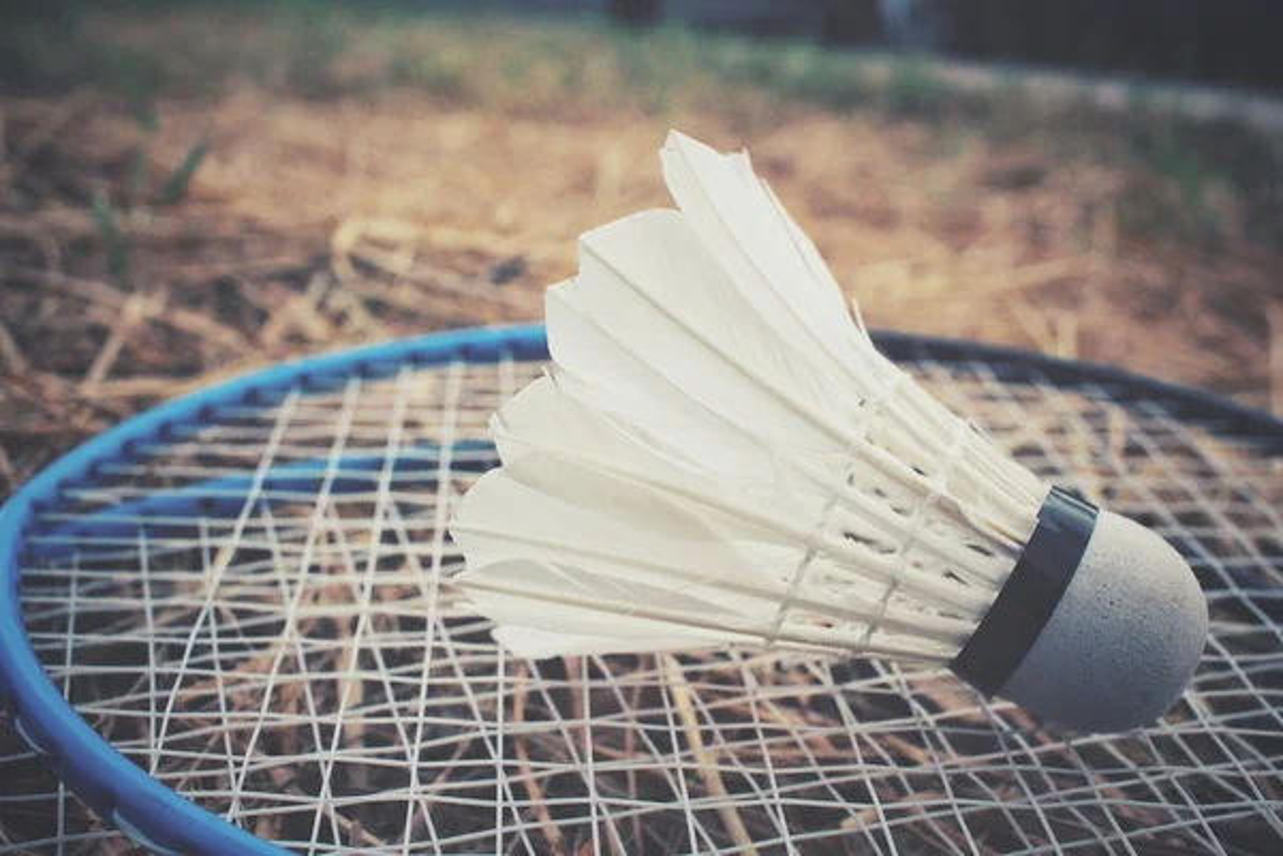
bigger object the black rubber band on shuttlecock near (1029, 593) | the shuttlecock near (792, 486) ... the shuttlecock
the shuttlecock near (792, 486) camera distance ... 17.5 cm
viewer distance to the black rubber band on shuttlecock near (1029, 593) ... 17.5 cm
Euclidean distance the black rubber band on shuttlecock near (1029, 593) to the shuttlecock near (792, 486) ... 3.1 cm
